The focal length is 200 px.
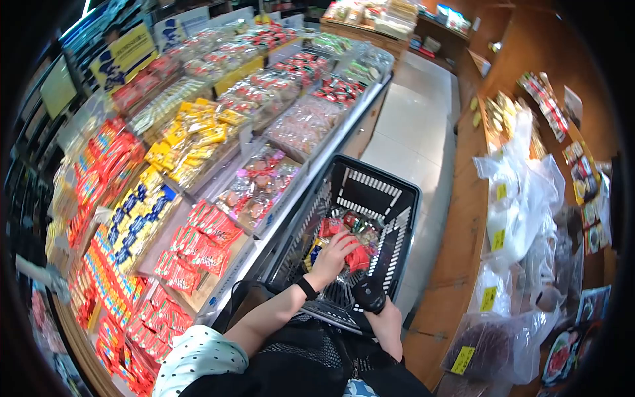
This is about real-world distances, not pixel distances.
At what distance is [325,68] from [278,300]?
0.986m

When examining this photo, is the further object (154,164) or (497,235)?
(497,235)

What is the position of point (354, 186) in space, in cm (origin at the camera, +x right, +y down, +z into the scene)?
(13.1, -4.3, 72.2)

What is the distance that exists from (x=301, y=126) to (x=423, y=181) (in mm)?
1506

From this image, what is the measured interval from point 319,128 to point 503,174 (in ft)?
3.323

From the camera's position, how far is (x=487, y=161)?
0.812 m

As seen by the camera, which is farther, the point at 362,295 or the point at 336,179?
the point at 336,179

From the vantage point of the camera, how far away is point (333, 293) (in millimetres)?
666

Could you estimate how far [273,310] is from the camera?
340 mm

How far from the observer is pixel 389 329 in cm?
31.3

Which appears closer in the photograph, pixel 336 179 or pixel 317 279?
pixel 317 279

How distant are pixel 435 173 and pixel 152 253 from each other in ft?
7.277

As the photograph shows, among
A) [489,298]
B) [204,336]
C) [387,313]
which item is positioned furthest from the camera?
[489,298]

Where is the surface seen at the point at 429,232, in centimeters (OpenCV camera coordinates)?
(91.6, 27.1, 146.4)

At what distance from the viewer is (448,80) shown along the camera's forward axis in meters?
3.186

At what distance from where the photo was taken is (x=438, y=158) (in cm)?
191.3

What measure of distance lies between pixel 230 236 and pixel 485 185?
139.7cm

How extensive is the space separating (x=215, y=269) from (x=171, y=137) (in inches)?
15.63

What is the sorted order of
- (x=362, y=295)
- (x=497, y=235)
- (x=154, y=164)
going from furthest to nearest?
(x=497, y=235)
(x=154, y=164)
(x=362, y=295)

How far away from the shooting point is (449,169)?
1826mm

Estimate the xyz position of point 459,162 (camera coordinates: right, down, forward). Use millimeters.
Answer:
(1440, -372, 1675)

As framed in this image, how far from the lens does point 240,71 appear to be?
2.147 feet

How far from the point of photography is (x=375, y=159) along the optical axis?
167.2 cm
